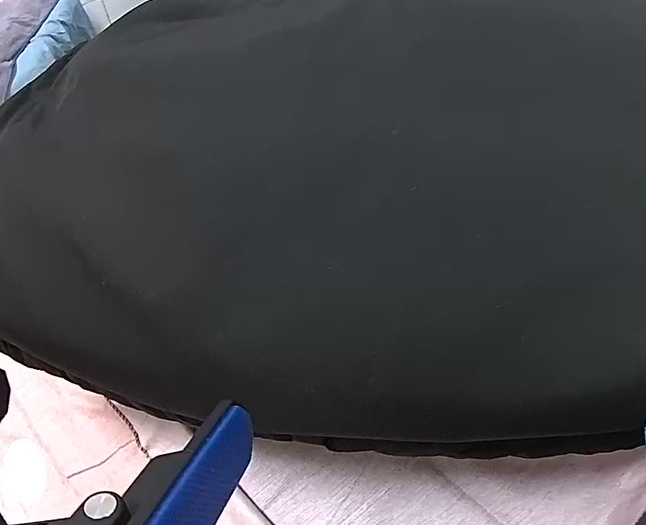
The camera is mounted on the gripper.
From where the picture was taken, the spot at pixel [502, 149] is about 18.2 centimeters away.
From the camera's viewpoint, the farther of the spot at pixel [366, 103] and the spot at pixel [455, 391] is the spot at pixel [366, 103].
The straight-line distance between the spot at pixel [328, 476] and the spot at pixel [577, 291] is 25.8 centimeters.
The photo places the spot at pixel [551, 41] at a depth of 20.8 centimeters.
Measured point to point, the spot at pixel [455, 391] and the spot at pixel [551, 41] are 17.7 centimeters apart.
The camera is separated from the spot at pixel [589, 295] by 15.6 centimeters.
